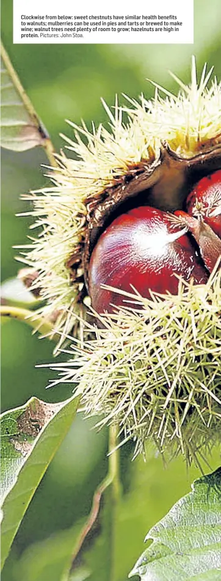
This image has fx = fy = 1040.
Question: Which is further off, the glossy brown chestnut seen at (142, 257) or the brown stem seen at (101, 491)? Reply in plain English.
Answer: It's the brown stem.

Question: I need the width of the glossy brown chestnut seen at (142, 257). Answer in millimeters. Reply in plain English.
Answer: Roughly 26 mm.

